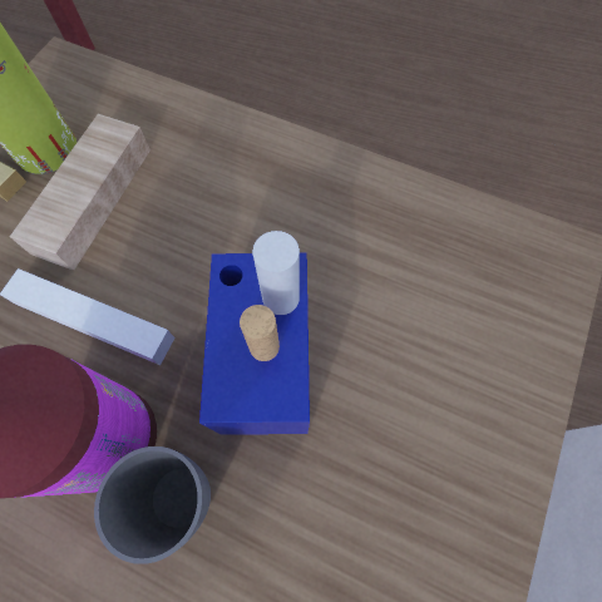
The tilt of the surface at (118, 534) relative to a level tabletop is 86 deg.
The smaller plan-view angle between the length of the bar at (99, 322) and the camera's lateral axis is 22 deg.
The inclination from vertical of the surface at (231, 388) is 90 deg.
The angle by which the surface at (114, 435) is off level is 90 deg.
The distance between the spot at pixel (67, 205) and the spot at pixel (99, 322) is 9.8 cm.
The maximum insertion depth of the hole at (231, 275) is 2.6 cm.
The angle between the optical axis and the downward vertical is 22 deg.
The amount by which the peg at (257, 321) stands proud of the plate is 4.4 cm.
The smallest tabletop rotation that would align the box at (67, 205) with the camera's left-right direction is 69 deg.
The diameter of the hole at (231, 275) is 1.4 cm.
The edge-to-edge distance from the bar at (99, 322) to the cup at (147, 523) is 6.7 cm.
